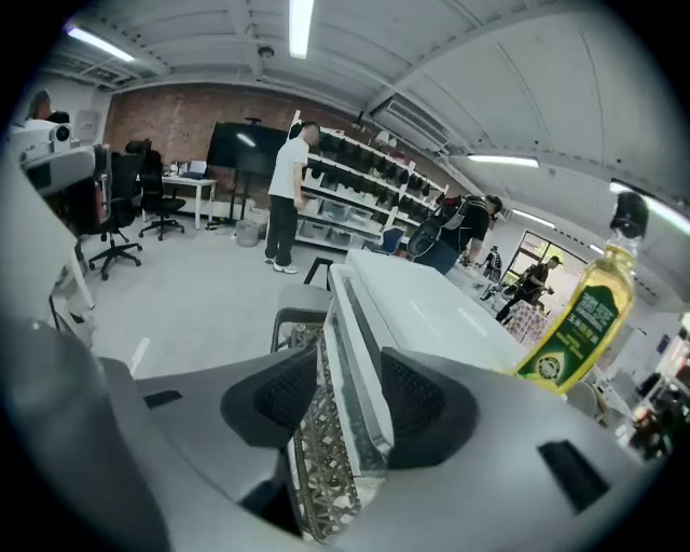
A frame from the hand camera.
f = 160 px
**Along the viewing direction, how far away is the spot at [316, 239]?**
Its depth is about 2679 mm.

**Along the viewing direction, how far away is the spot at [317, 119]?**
Its depth is about 2201 mm.

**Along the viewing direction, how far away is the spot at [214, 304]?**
Its depth is about 1119 mm.

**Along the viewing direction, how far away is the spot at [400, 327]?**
Its depth is about 163 mm.

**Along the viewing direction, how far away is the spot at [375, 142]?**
Its depth is about 2281 mm.

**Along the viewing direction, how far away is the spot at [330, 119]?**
Its depth is about 2249 mm.

